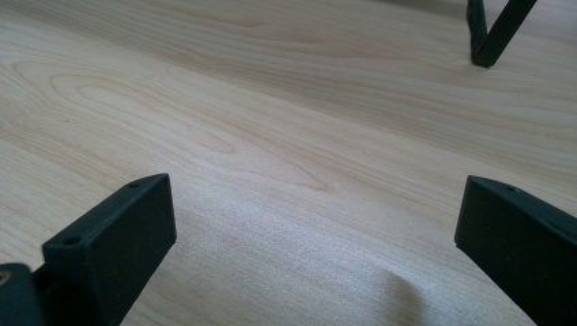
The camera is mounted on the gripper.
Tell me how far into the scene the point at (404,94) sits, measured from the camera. 245 millimetres
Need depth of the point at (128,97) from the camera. 224 millimetres
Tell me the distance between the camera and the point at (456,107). 237 millimetres
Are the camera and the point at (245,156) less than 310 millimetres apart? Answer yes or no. yes
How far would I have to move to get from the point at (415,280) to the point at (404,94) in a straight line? 159 millimetres
